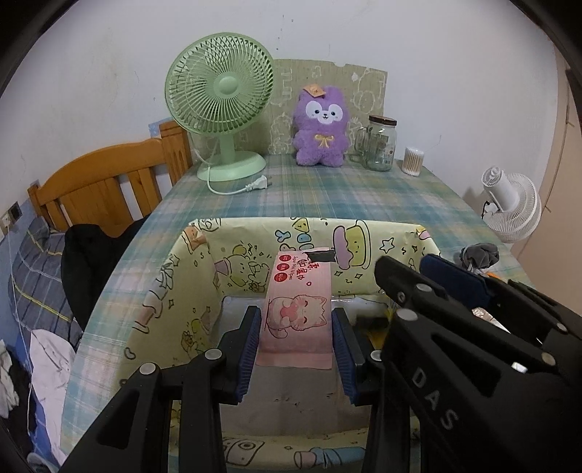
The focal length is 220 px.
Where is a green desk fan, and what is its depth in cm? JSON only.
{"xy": [219, 82], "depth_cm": 28.3}
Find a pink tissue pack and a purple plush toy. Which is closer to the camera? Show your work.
Pink tissue pack: pixel (295, 326), depth ≈ 11.6 cm
Purple plush toy: pixel (320, 119), depth ≈ 45.3 cm
Compare the depths: 11.6 < 45.3
Answer: pink tissue pack
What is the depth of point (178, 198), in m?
0.404
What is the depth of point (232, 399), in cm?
6.3
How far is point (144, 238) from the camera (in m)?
0.309
